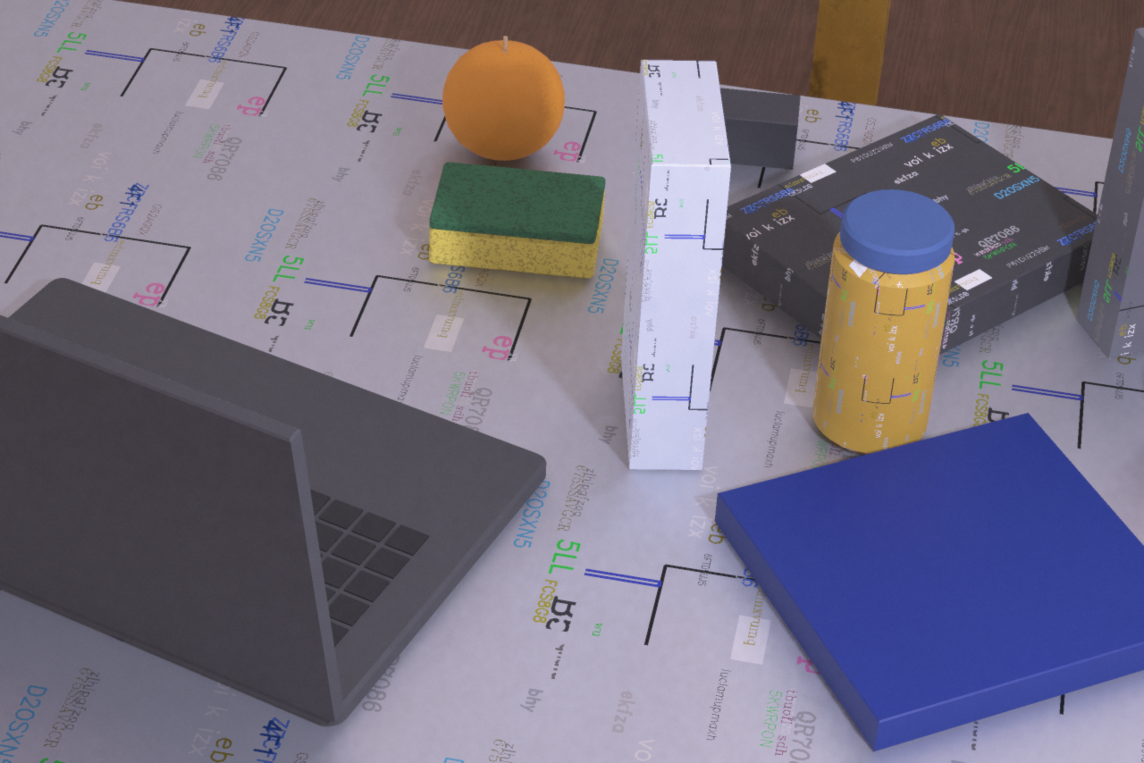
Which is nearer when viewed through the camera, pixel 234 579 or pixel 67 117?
pixel 234 579

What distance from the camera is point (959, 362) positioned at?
1.430m

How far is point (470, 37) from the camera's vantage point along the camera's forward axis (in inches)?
131.82

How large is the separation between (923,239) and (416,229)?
1.128 feet

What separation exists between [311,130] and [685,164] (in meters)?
0.415

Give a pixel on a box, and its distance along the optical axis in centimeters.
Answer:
[942, 162], 152.9 centimeters

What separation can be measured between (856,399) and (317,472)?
0.914 ft

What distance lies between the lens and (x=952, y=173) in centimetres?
152.0

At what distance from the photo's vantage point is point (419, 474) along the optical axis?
1.320 metres

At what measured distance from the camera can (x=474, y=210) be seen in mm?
1471

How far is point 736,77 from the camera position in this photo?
330.0 cm

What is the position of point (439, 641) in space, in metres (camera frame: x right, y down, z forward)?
(-0.064, 0.124, 1.245)

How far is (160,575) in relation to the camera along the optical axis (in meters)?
1.175

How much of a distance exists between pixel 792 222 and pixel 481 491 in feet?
0.912

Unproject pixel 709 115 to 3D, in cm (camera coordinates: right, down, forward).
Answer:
(6.7, -12.9, 126.3)

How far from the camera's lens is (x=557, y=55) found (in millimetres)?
3323

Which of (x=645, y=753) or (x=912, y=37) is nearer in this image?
(x=645, y=753)

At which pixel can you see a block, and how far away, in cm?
(761, 127), 155.4 cm

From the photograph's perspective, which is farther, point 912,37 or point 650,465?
point 912,37
